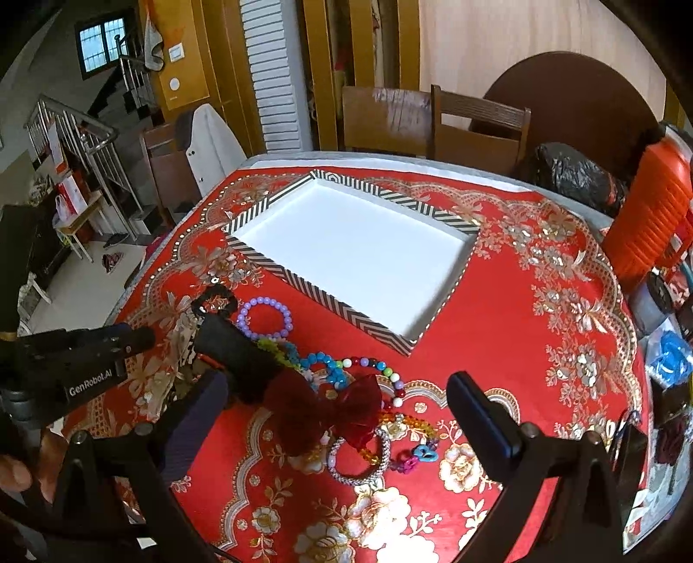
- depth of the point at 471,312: 12 inches
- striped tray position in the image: 329,299
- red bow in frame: 1
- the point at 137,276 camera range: 16 inches
